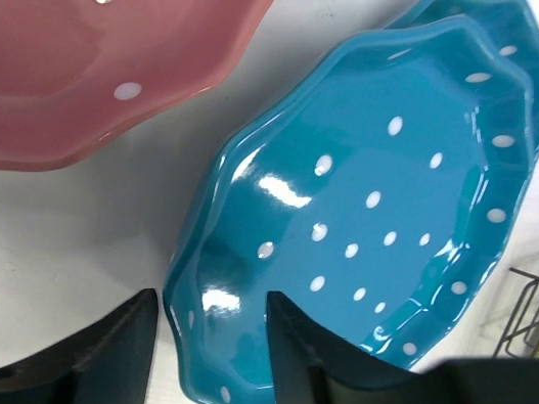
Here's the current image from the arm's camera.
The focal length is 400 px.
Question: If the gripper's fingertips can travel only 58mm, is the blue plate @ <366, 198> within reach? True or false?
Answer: false

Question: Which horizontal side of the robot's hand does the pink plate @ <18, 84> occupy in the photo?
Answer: left

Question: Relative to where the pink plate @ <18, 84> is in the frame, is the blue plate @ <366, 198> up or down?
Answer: down

